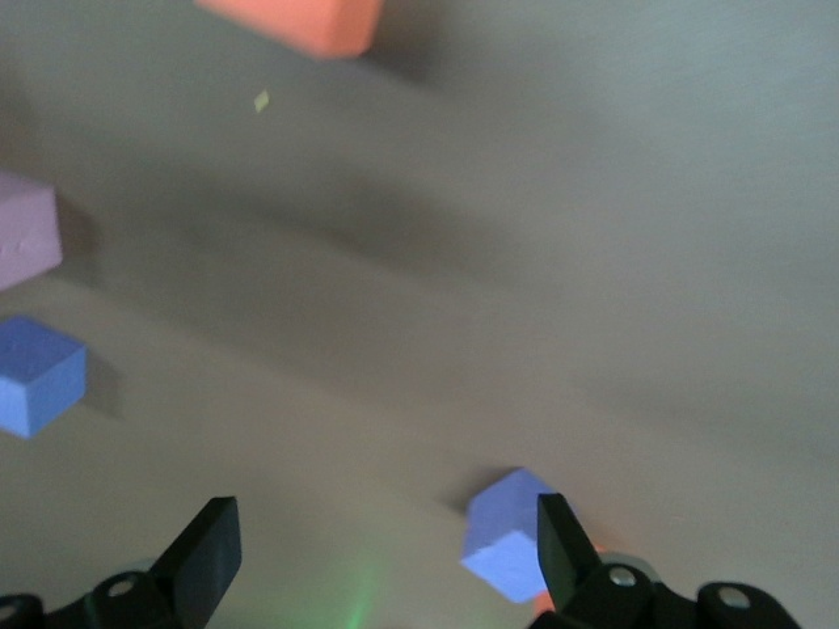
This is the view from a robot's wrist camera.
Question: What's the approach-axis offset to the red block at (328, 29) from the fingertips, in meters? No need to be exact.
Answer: 0.07 m

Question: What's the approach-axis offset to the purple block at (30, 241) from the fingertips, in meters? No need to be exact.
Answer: 0.20 m

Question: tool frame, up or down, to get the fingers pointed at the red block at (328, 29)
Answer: up

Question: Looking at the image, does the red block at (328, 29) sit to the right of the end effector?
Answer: no

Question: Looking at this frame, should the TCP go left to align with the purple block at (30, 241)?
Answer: yes

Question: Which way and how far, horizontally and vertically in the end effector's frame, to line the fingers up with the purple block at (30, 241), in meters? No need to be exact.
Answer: left by 0.26 m, up by 0.09 m

